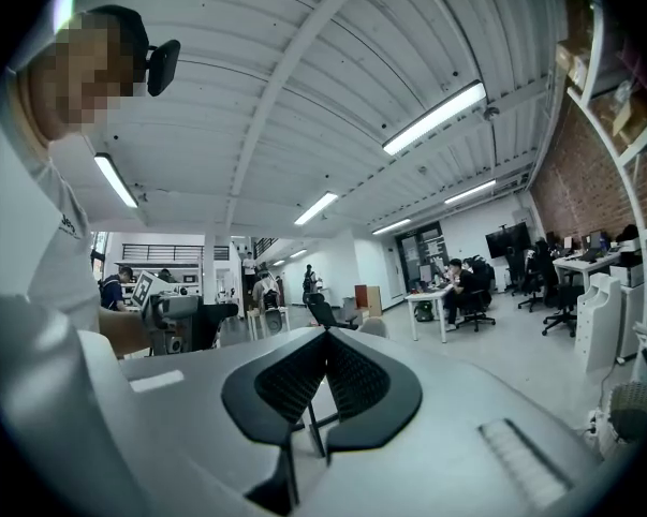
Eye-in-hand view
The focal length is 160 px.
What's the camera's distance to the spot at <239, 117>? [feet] 4.0 ft
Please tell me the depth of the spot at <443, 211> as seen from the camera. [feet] 14.1 ft
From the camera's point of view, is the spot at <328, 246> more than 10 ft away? Yes
